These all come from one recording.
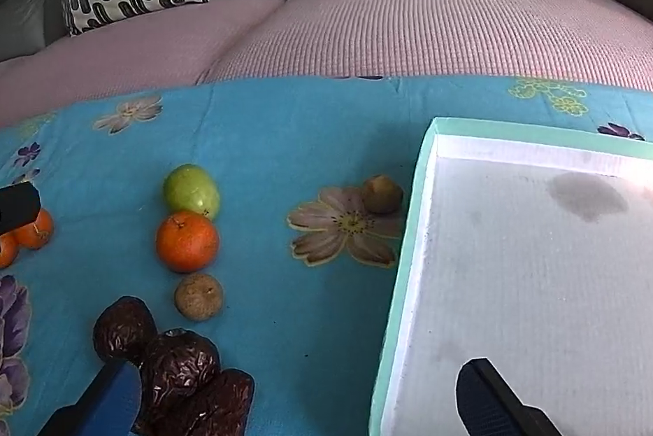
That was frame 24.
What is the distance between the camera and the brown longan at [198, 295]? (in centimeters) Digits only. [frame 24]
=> 22.3
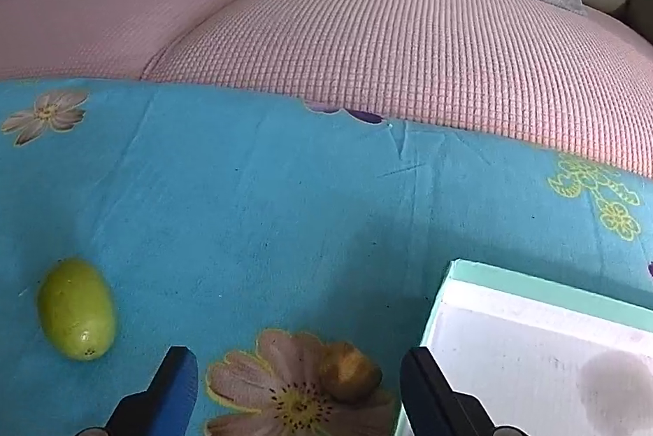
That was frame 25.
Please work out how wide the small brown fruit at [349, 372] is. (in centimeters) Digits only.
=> 2.6
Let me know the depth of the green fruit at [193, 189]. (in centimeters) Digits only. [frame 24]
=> 27.9
